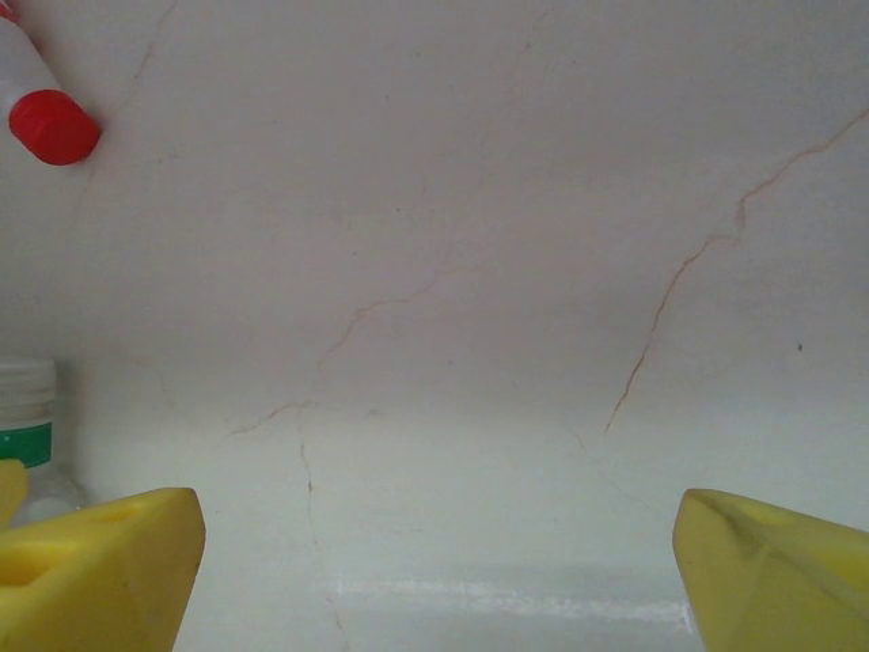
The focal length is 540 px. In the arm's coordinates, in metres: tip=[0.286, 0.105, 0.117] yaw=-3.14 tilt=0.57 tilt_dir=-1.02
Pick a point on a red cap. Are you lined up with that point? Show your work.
Red cap: at (46, 121)
Going straight down, the gripper lands at: (529, 422)
Error right in the image ≈ -0.211 m
Error up in the image ≈ 0.125 m
Image right, in the arm's axes = (cos(yaw), sin(yaw)) = (cos(-3.14), sin(-3.14)) = (-1.000, -0.002)
Image up, in the arm's axes = (-sin(yaw), cos(yaw)) = (0.002, -1.000)
Move = error right × image right + error up × image up = -0.211 × (-1.000, -0.002) + 0.125 × (0.002, -1.000) = (0.211, -0.125) m
Target = tip + move = (0.286, 0.105) + (0.211, -0.125) = (0.497, -0.020) m
Distance to move = √(0.211² + (-0.125)²) = 0.245 m
Lined up (within 0.02 m)? 0.245 ≥ 0.02, so no
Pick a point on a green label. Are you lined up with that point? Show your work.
Green label: at (29, 444)
Going straight down, the gripper lands at: (529, 422)
Error right in the image ≈ -0.237 m
Error up in the image ≈ -0.024 m
Image right, in the arm's axes = (cos(yaw), sin(yaw)) = (cos(-3.14), sin(-3.14)) = (-1.000, -0.002)
Image up, in the arm's axes = (-sin(yaw), cos(yaw)) = (0.002, -1.000)
Move = error right × image right + error up × image up = -0.237 × (-1.000, -0.002) + (-0.024) × (0.002, -1.000) = (0.237, 0.024) m
Target = tip + move = (0.286, 0.105) + (0.237, 0.024) = (0.523, 0.129) m
Distance to move = √(0.237² + 0.024²) = 0.238 m
Lined up (within 0.02 m)? 0.238 ≥ 0.02, so no
